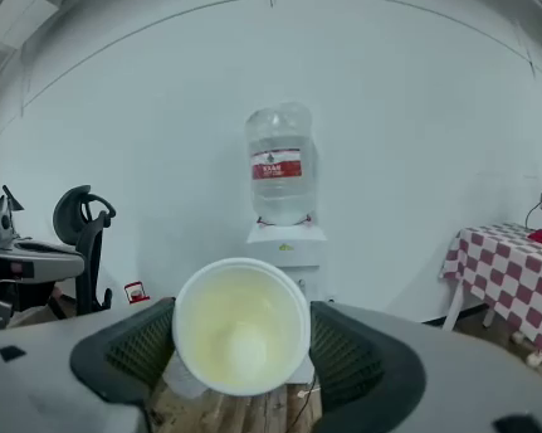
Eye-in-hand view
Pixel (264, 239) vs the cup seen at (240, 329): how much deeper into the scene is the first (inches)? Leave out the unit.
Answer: 22.4
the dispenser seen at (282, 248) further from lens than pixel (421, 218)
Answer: no
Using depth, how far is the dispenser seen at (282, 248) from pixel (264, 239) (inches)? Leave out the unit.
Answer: 2.7
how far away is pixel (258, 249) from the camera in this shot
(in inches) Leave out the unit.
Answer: 26.3
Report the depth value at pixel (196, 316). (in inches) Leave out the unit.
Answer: 3.5
